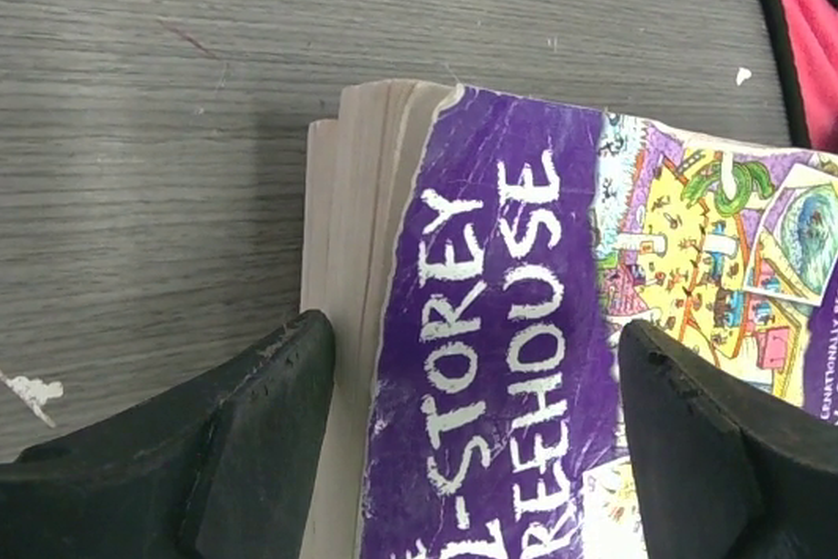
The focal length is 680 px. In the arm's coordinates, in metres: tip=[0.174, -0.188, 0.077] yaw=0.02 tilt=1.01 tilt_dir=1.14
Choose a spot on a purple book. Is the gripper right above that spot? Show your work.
Purple book: at (594, 221)
Spot straight below the gripper: (473, 330)
Error right in the picture ≈ 0.026 m
Error up in the picture ≈ 0.023 m
Picture right, in the arm's axes = (cos(yaw), sin(yaw)) = (cos(0.02), sin(0.02)) = (1.000, 0.020)
Picture up, in the arm's axes = (-sin(yaw), cos(yaw)) = (-0.020, 1.000)
Move = error right × picture right + error up × picture up = 0.026 × (1.000, 0.020) + 0.023 × (-0.020, 1.000) = (0.026, 0.024) m
New position = tip + move = (0.174, -0.188) + (0.026, 0.024) = (0.200, -0.164) m
Length of the move = √(0.026² + 0.024²) = 0.035 m
Lined up (within 0.02 m)? 0.035 ≥ 0.02, so no
